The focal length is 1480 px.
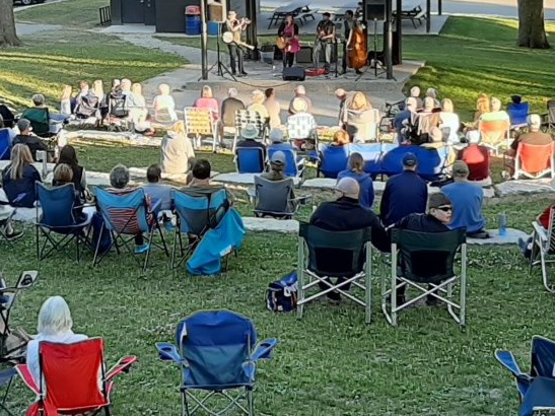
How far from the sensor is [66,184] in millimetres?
13157

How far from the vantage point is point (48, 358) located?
8359 mm

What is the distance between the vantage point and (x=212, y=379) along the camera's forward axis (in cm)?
881

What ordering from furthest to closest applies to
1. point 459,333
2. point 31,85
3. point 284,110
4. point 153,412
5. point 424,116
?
1. point 31,85
2. point 284,110
3. point 424,116
4. point 459,333
5. point 153,412

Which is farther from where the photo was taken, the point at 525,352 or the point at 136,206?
the point at 136,206

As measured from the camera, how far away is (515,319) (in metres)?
11.8

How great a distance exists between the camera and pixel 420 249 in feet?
37.1

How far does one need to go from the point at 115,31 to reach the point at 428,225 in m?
27.3

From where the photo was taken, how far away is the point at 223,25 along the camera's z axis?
29064 mm

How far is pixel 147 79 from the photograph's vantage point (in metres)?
28.1

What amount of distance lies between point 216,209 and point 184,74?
53.1ft

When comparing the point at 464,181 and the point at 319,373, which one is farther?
the point at 464,181

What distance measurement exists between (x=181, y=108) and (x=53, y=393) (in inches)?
642

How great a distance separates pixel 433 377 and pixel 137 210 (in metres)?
3.75

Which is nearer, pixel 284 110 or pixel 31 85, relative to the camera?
pixel 284 110

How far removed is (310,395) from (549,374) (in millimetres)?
1836

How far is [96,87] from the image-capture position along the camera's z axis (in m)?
21.8

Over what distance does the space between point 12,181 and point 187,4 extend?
24.9 meters

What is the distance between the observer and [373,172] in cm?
1625

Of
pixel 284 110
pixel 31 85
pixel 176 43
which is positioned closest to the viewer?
pixel 284 110

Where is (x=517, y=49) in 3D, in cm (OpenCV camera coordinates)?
(612, -405, 3811)

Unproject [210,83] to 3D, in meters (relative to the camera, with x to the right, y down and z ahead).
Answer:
(-1.24, -2.29, 27.29)

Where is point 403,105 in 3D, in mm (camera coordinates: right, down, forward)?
(1828, -1503, 21727)
